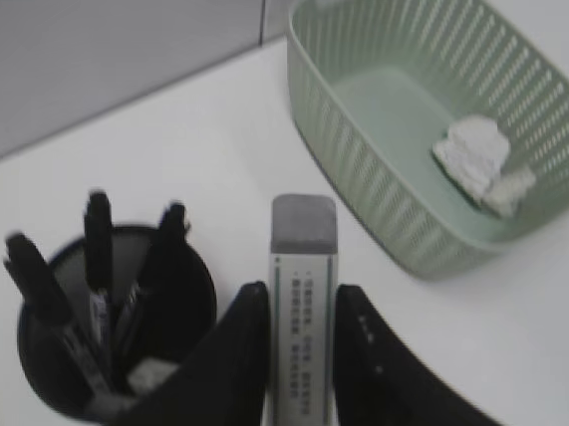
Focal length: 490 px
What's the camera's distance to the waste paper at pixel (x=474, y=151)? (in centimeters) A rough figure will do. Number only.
37
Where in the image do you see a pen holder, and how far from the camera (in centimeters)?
(x=112, y=317), 23 cm
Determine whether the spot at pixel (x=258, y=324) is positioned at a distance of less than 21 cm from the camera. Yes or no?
Yes
